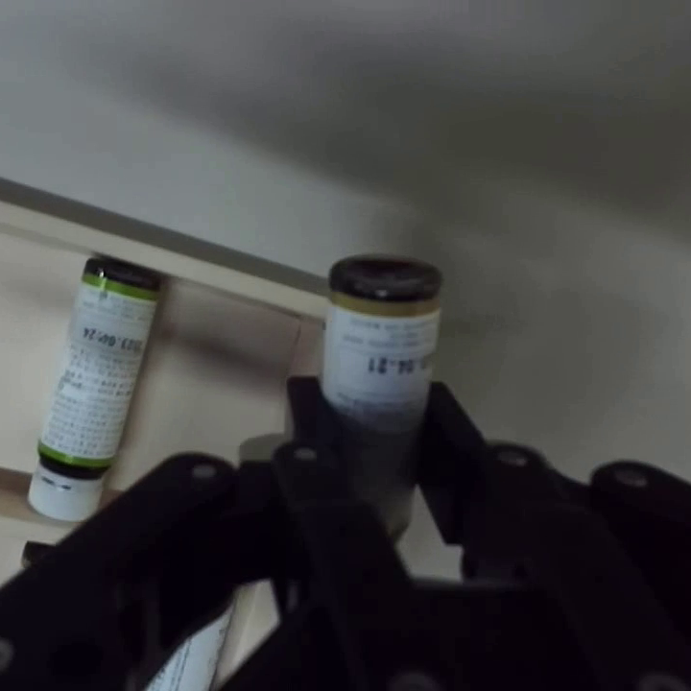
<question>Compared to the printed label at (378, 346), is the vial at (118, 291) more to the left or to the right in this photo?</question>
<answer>left</answer>
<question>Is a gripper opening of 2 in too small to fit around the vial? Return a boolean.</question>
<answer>false</answer>
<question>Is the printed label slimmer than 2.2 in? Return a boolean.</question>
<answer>true</answer>
